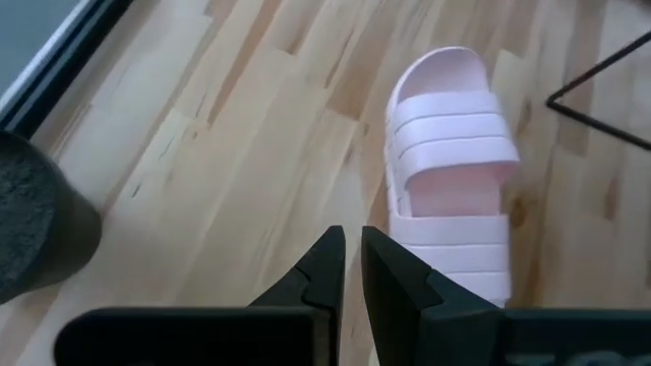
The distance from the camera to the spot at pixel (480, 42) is 0.41m.
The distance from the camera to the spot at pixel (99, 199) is 0.29m.
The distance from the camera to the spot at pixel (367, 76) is 0.37m.
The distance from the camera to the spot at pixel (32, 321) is 0.26m.
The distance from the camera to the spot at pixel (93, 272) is 0.28m.
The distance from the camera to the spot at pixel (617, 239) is 0.37m.
